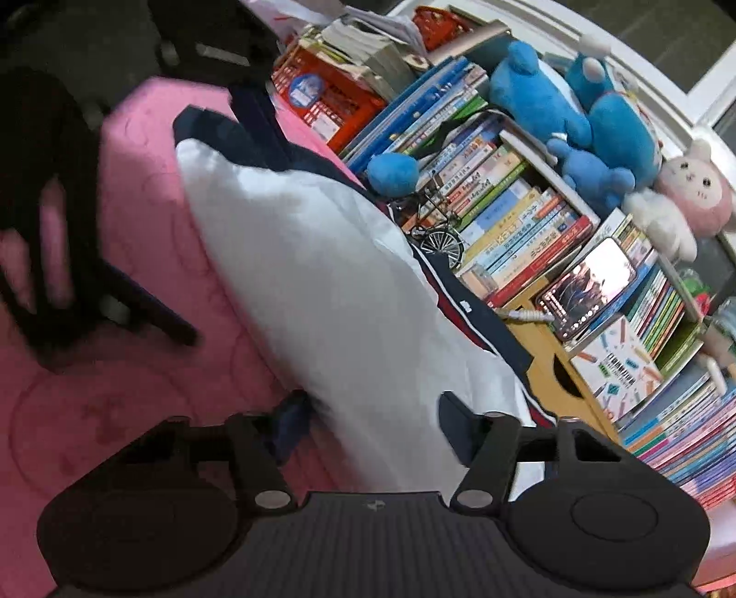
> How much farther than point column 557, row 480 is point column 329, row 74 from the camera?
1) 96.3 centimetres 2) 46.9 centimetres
2) 46.9 centimetres
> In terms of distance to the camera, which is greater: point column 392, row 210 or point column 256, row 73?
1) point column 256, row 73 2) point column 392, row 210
2) point column 392, row 210
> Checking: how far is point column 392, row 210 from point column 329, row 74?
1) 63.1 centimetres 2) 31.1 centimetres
2) 31.1 centimetres
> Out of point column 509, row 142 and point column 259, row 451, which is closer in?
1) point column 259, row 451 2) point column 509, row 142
1) point column 259, row 451
